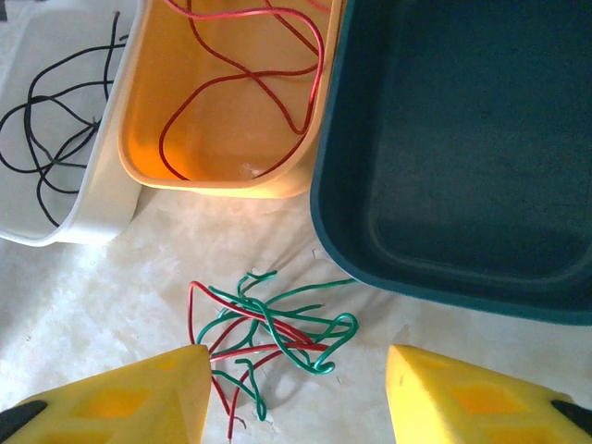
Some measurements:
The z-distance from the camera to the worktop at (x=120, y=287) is 32.4 cm.
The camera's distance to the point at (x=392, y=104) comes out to 25.4 cm.
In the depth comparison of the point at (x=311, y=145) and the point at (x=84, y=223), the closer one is the point at (x=311, y=145).
